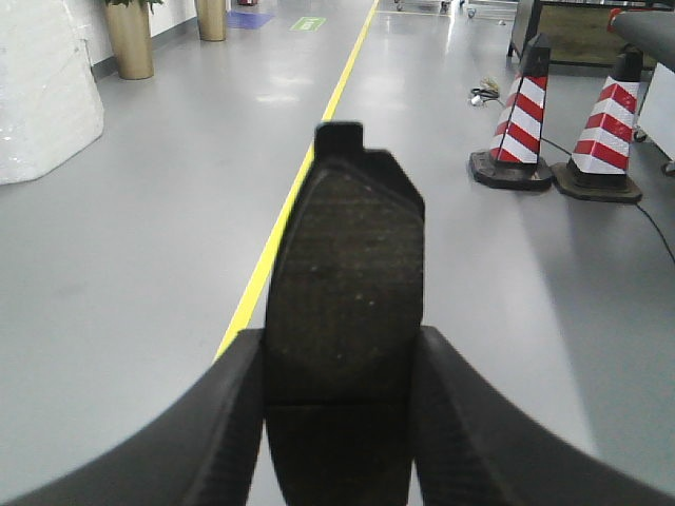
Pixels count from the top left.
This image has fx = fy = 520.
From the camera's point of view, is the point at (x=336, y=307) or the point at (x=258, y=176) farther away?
The point at (x=258, y=176)
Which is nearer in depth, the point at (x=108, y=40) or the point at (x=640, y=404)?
The point at (x=640, y=404)
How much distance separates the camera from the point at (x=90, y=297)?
170 cm
